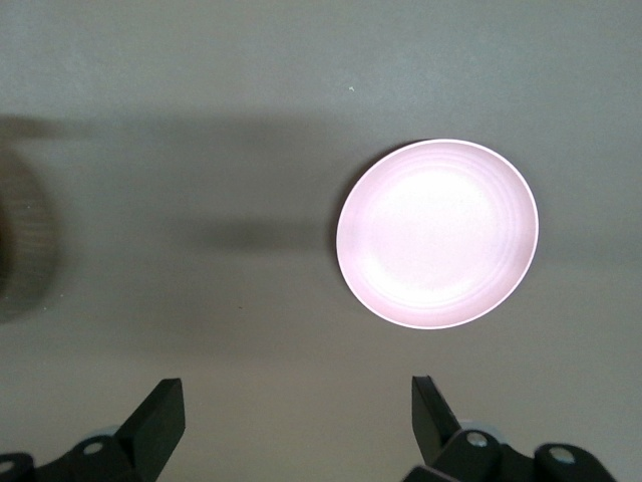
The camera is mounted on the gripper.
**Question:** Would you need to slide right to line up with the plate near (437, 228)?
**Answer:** yes

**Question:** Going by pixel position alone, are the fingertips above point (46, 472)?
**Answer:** yes

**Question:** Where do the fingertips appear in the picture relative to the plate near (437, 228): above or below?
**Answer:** below

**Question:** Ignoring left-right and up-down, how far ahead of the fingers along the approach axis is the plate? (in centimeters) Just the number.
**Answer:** 23.5

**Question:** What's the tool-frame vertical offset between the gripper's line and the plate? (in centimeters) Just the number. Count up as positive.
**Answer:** 4.7

